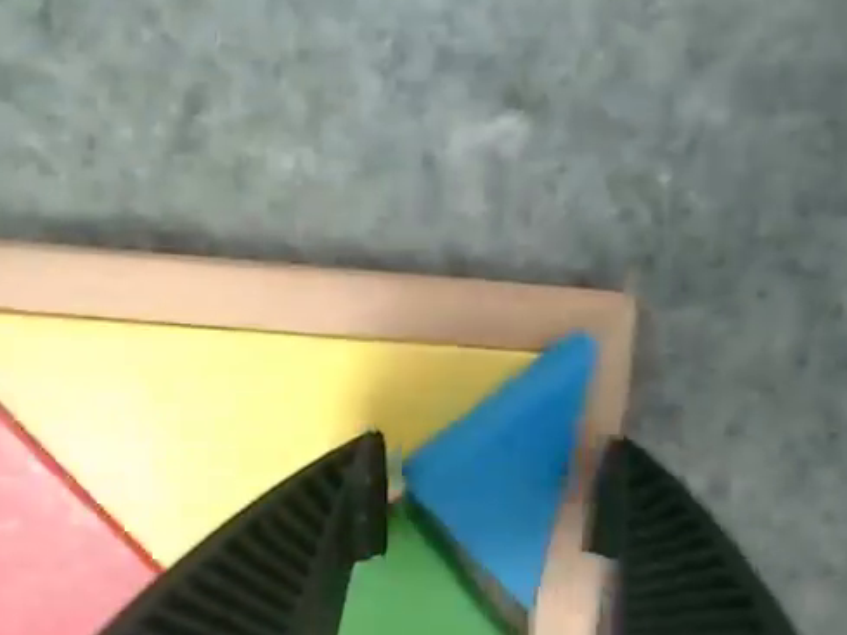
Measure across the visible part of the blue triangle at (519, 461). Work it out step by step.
Physical size ≈ 2.2 cm
Edge pixels: (433, 438), (567, 474)
Size in pixels = √((567 - 433)² + (474 - 438)²) = 139 px
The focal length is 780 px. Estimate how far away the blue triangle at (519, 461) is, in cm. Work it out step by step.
Distance = focal length · physical size / size in pixels = 780 · 2.2 / 139 = 12.3 cm
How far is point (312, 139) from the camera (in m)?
0.127
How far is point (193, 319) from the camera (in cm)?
12.3
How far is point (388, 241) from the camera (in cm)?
12.9
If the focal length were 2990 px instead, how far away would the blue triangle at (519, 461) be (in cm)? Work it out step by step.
Distance = focal length · physical size / size in pixels = 2990 · 2.2 / 139 = 47.3 cm
